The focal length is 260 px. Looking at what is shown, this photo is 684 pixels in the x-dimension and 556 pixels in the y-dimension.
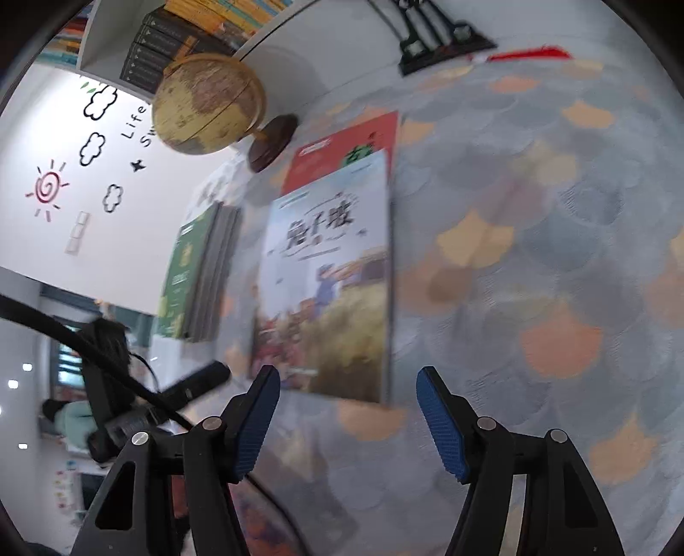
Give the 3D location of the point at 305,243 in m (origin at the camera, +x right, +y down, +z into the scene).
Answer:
(-0.041, -0.062, 0.269)

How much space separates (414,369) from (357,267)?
0.095m

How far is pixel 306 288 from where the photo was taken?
0.251 metres

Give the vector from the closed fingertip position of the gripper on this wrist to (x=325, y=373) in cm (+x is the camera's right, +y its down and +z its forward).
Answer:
(-1.7, 2.3, 8.7)

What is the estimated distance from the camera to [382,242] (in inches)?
8.19

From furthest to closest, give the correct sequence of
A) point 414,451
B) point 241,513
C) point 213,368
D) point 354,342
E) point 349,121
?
point 349,121
point 241,513
point 354,342
point 213,368
point 414,451

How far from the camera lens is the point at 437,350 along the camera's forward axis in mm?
165

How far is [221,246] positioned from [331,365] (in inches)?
10.60

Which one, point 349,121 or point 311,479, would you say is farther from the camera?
point 349,121

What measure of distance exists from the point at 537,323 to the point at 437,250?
0.086 meters

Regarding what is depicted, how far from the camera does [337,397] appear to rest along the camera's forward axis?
0.203 metres

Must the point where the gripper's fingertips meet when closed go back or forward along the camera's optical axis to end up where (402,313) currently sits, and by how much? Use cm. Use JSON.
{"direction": "forward", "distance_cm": 5.7}

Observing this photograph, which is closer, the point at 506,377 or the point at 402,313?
the point at 506,377

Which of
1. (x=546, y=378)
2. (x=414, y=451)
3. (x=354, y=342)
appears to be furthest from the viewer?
(x=354, y=342)

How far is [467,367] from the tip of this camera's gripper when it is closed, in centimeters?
7.9

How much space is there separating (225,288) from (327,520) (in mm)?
324

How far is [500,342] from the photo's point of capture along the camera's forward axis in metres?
0.140

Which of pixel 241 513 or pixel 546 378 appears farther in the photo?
pixel 241 513

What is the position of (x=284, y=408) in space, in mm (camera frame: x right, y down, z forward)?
(-58, 102, 236)

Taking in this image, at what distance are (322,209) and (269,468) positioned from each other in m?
0.280

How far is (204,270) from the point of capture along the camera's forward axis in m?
0.342

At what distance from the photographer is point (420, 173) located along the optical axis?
0.201 metres

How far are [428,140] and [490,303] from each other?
162mm

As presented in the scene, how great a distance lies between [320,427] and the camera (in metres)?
0.206

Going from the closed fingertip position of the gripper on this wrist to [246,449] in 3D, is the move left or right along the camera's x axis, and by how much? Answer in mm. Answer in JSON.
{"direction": "left", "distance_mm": 33}

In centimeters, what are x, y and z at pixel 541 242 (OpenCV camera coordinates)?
(12.5, -3.8, 13.2)

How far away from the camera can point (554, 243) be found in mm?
125
